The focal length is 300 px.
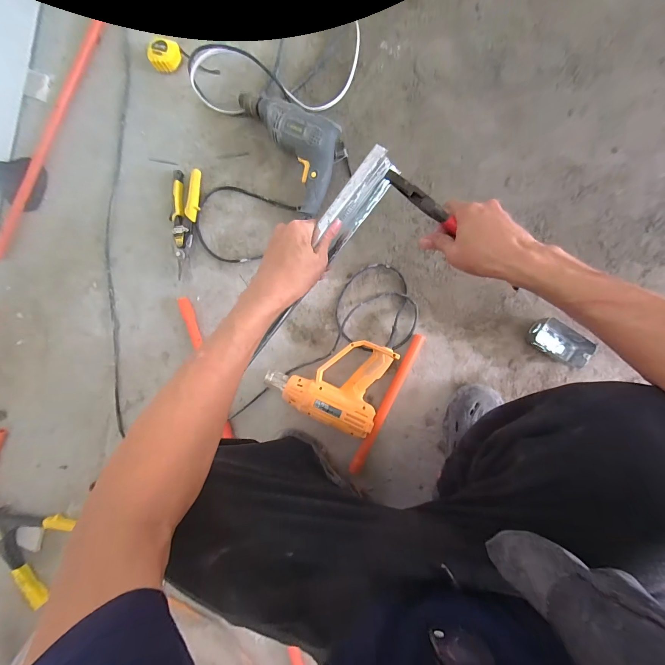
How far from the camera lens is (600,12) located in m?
0.623

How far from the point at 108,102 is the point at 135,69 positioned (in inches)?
4.15

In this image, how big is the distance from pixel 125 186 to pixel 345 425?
77.5cm

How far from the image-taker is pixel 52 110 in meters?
0.762

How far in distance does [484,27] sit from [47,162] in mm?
1081

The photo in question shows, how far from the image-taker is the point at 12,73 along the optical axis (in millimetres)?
825

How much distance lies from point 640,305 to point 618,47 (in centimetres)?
75.8

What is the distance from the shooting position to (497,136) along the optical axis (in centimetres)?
62.3

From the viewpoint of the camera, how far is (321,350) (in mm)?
667

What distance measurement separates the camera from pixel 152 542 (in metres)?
0.217

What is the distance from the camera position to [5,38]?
31.39 inches

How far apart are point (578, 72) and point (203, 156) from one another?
826mm

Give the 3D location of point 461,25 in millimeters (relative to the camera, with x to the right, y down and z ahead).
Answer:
(281, -668, 653)

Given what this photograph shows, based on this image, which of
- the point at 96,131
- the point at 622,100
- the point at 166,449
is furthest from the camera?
the point at 96,131

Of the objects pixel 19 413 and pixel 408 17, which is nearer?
pixel 408 17

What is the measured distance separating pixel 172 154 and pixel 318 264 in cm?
63.9

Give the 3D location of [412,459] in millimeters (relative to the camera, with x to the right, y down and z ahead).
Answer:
(167, 268, 629)

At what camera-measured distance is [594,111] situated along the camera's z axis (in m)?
0.616

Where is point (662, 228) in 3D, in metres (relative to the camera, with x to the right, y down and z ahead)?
(0.653, -0.205, 0.593)

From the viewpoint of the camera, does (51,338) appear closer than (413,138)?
No

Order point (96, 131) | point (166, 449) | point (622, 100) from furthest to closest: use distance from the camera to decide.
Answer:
point (96, 131)
point (622, 100)
point (166, 449)

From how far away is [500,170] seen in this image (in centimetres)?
62.0
